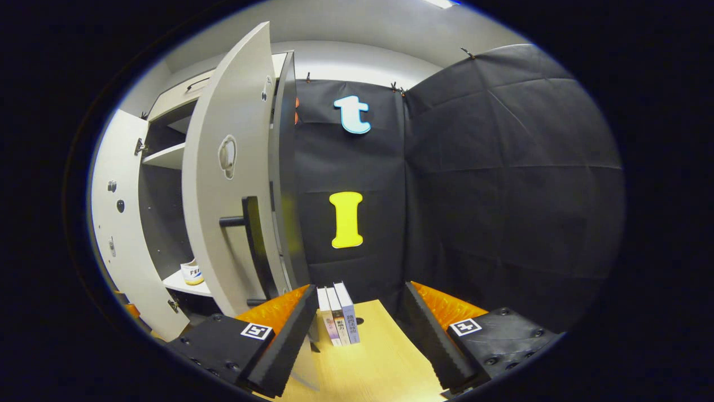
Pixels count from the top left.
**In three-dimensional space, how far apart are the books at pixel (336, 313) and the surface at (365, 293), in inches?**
I'd say 22.8 in.

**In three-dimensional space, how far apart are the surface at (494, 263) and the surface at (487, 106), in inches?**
I'd say 25.0 in.

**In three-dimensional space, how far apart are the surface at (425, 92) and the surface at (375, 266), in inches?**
I'd say 44.7 in.

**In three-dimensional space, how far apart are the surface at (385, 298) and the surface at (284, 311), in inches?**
I'd say 44.7 in.

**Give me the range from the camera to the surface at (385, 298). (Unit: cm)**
Somewhere near 100.1 cm.

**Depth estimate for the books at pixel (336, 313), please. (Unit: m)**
About 0.434 m from the camera.

